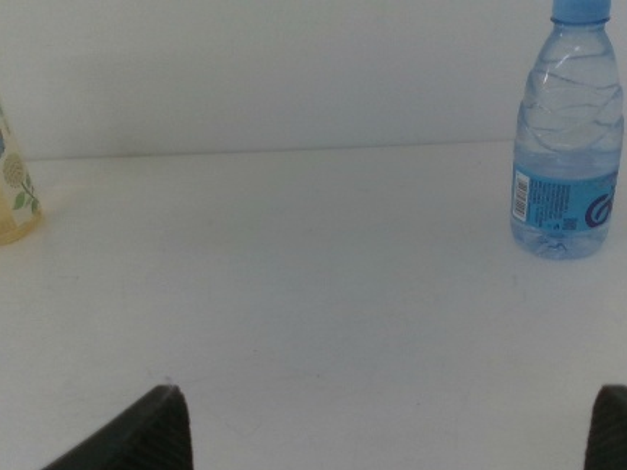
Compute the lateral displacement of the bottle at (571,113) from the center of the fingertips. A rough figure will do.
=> 12 centimeters right
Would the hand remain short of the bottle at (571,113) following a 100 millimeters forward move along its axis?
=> Yes
